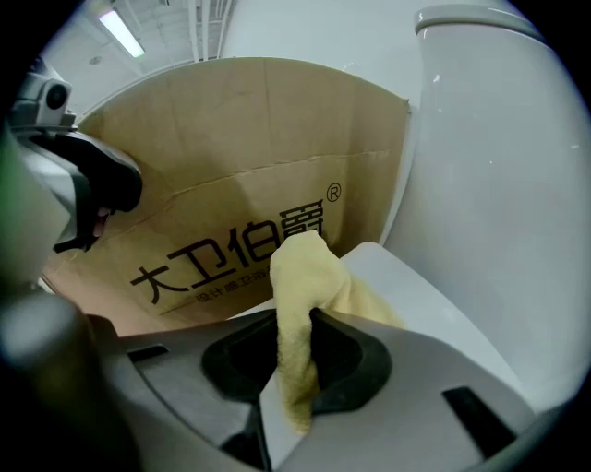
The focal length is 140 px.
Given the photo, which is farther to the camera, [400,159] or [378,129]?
[400,159]

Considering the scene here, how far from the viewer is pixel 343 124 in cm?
16.9

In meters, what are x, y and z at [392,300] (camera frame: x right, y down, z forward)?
(0.091, 0.059, 0.111)

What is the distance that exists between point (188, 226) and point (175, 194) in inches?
1.74

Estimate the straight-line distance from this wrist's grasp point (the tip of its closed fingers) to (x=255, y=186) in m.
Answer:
0.143

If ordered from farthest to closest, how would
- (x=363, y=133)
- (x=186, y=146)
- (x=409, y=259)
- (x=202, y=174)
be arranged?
1. (x=363, y=133)
2. (x=409, y=259)
3. (x=202, y=174)
4. (x=186, y=146)

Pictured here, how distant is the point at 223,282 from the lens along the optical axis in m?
0.223

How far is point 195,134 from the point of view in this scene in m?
0.104

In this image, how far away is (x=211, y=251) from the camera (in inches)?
7.33

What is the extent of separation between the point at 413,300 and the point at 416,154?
158 mm

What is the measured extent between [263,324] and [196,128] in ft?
0.610

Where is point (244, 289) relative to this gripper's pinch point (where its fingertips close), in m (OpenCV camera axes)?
(-0.097, 0.049, 0.150)

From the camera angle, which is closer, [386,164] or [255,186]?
[255,186]

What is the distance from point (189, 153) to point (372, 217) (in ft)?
1.283

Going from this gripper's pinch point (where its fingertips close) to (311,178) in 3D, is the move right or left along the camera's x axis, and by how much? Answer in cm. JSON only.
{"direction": "right", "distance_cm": 2.9}

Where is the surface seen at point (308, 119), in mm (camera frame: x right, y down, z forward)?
(15, -154, 148)

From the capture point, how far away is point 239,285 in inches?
9.63

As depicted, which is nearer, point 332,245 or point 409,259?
point 409,259

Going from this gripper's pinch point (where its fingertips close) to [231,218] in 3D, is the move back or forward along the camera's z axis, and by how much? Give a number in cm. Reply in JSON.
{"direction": "forward", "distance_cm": 7.0}

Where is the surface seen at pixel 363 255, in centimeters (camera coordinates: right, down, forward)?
(7.8, 2.1, 15.5)

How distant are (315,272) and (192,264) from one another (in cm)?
18.9

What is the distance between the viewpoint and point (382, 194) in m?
0.312

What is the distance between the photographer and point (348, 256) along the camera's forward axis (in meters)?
0.159

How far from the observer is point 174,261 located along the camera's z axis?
0.162 meters

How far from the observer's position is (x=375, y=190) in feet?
0.948

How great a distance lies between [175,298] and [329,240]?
1.055 feet

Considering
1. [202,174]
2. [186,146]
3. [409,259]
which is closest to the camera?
[186,146]
